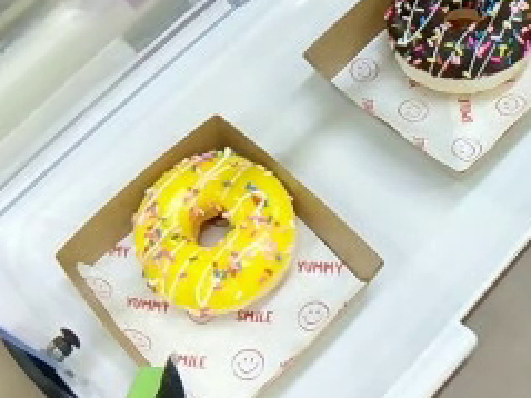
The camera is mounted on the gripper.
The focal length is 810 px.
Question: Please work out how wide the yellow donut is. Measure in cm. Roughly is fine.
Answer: About 9 centimetres

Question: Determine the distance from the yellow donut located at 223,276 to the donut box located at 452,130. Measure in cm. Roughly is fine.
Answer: About 16 centimetres

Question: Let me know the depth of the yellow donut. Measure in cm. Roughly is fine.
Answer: About 42 centimetres

